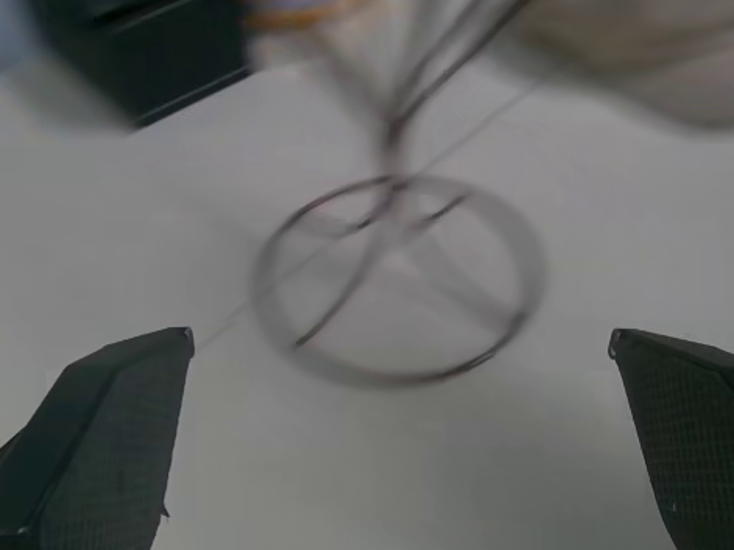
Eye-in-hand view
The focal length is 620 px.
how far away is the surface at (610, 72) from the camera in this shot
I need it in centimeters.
47.1cm.
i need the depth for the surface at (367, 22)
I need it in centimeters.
55.8cm.
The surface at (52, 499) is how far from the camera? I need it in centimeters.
5.7cm.
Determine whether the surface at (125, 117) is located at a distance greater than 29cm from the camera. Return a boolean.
True
